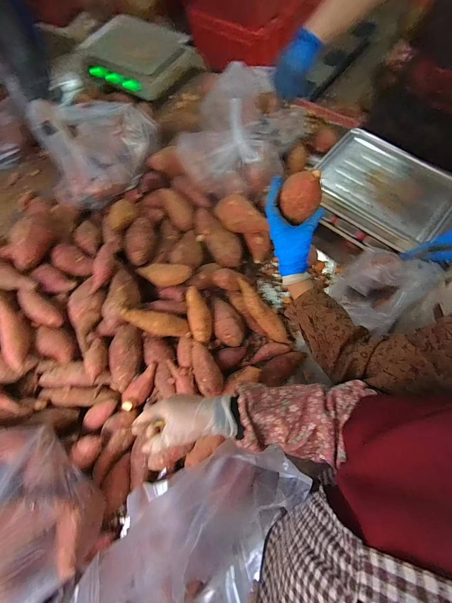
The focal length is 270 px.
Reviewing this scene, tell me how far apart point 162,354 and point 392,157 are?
78.5cm

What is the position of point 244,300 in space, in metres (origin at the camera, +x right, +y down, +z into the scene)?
(0.045, -0.003, 0.651)

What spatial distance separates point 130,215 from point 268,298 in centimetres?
40.6

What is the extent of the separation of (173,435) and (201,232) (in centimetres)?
51.1

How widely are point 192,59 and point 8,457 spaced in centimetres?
129.3

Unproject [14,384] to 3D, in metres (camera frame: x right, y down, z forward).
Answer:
(-0.435, 0.170, 0.563)

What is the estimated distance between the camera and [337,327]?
439 mm

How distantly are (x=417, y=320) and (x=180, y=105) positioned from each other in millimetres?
1041

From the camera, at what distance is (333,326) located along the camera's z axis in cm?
44.1

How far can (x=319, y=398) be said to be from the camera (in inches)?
15.41

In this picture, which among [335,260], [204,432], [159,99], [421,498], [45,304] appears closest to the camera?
[421,498]

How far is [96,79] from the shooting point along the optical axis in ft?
3.421

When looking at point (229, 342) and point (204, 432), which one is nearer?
point (204, 432)

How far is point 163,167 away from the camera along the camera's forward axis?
0.747 m

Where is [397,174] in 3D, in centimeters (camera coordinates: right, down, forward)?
(44.9, -33.1, 71.9)

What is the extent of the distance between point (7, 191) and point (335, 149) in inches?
41.73

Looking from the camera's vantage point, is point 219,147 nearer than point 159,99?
Yes

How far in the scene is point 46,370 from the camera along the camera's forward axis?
1.969ft

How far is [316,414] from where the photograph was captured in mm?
370

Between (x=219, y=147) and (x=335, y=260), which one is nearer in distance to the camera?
(x=219, y=147)

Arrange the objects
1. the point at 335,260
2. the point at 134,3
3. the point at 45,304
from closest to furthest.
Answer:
the point at 45,304 < the point at 335,260 < the point at 134,3

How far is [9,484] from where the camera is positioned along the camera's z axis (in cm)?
43.6

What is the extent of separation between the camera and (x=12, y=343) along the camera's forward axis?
550 millimetres
